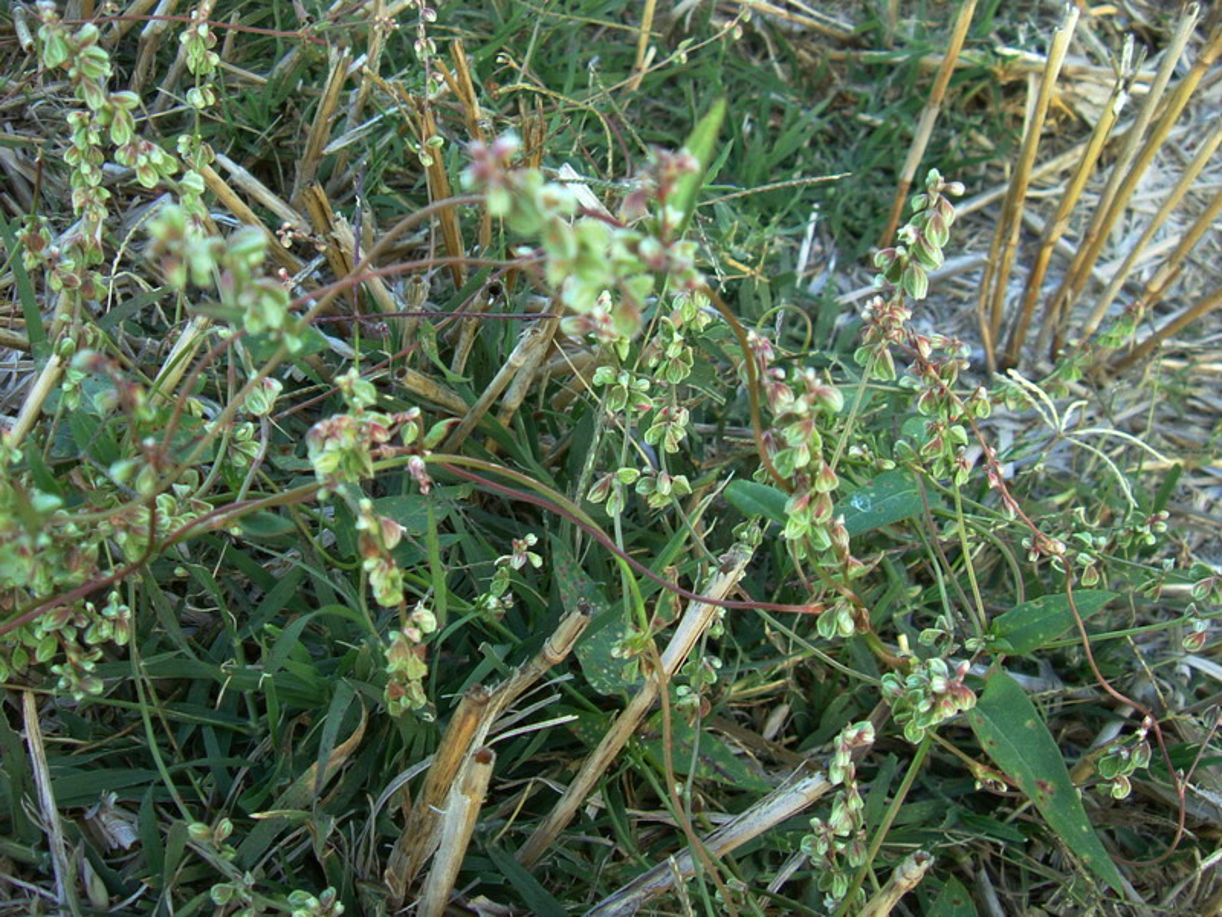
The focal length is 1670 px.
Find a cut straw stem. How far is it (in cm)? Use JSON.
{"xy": [434, 795], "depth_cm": 31.3}
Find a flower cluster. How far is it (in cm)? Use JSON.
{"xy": [591, 239], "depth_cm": 22.9}
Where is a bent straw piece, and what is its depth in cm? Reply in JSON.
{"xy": [634, 708], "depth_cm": 31.9}
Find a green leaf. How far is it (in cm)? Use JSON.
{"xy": [1037, 769], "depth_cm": 31.1}
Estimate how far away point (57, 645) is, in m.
0.30
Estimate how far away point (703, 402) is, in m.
0.41
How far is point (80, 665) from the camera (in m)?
0.30
